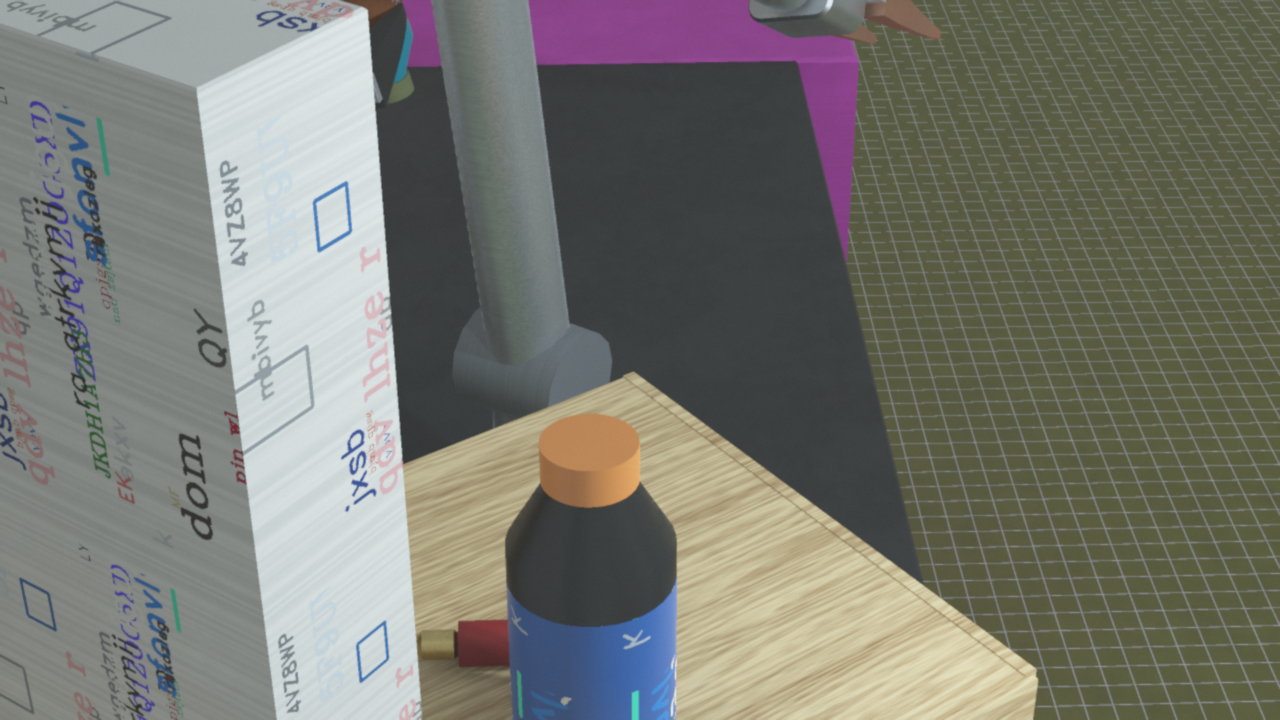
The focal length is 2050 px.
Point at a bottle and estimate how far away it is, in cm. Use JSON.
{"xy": [591, 583], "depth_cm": 60.5}
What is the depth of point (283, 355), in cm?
47.4
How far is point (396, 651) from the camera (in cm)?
55.3
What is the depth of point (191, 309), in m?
0.459
